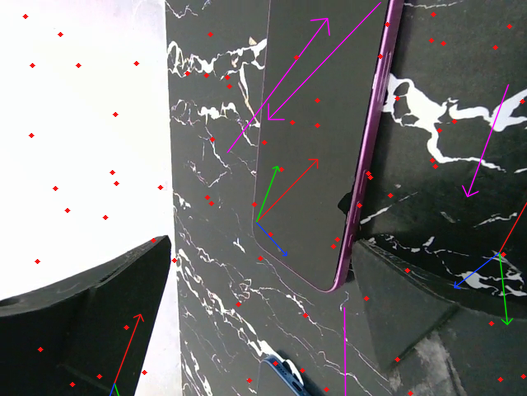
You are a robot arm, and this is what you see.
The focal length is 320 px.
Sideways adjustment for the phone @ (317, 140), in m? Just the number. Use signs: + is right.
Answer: +0.027
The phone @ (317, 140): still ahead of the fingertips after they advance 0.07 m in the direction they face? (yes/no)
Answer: No.
